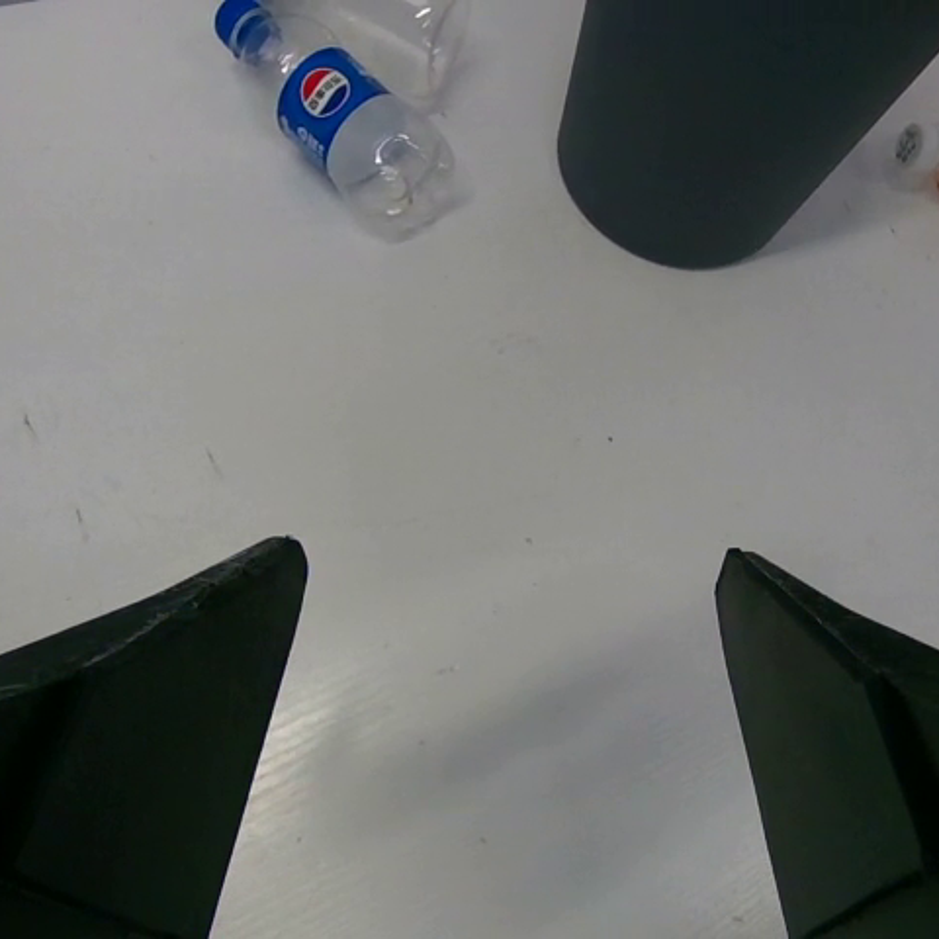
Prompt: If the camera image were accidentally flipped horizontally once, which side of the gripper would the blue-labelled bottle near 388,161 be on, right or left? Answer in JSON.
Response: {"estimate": "right"}

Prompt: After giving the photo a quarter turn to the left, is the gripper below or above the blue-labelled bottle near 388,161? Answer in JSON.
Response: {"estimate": "above"}

